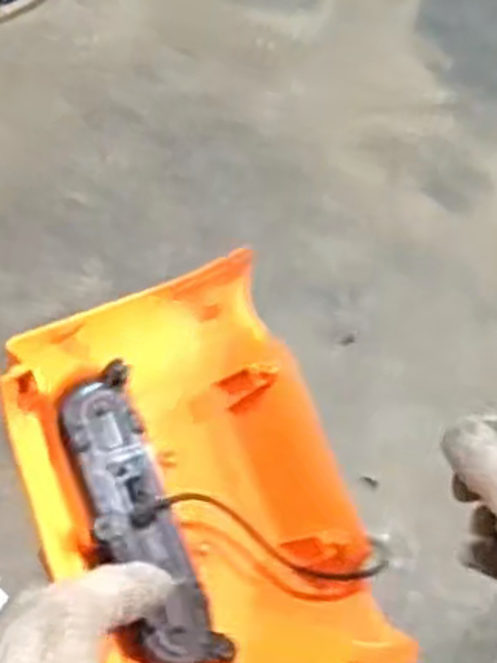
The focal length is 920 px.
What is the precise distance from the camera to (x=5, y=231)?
3.190 ft

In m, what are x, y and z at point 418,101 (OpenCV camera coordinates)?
(0.189, -0.257, 1.043)

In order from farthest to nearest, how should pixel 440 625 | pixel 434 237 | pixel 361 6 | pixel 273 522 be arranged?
pixel 361 6
pixel 434 237
pixel 440 625
pixel 273 522

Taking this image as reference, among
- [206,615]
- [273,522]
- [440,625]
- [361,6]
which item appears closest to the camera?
[206,615]

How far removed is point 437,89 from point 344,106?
0.113m

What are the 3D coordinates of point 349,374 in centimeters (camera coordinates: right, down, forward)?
(10.0, 4.2, 92.4)

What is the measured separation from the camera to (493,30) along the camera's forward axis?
1100 mm

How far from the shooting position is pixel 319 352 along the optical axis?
0.928m

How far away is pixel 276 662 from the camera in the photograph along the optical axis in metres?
0.494

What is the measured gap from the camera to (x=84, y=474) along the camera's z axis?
47.5 cm

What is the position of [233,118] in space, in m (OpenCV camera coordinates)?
(-0.018, -0.237, 1.022)

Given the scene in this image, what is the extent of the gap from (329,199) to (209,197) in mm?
127

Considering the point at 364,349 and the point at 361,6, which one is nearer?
the point at 364,349

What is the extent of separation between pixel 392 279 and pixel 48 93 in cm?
43.3

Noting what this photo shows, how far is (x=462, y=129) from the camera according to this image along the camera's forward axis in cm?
104.3

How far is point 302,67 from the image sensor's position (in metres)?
1.040

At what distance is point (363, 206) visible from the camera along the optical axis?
3.229 feet

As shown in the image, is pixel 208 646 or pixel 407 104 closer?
pixel 208 646

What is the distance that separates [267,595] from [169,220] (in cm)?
53.4

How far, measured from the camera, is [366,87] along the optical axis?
1040mm

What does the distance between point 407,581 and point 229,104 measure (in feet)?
1.771

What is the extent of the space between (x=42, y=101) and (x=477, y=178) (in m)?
0.485

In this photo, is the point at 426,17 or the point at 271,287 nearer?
the point at 271,287
